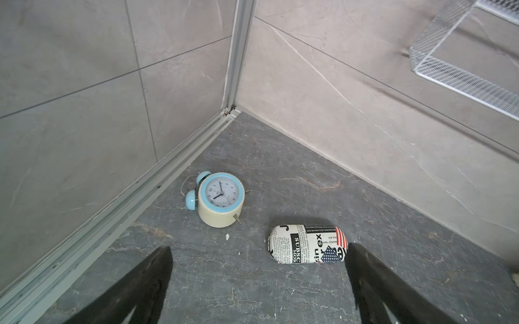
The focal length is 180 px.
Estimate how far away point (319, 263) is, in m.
0.347
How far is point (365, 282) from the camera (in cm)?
8.1
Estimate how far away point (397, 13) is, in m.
0.342
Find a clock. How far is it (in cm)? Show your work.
Pixel: (220, 190)
Edges: (186, 194), (242, 203)
Size in pixels = √((242 − 186)² + (203 − 194)²) = 57 px
Actual size ≈ 9.8 cm
Distance = focal length × actual size / size in pixels = 180 × 9.8 / 57 = 30.9 cm
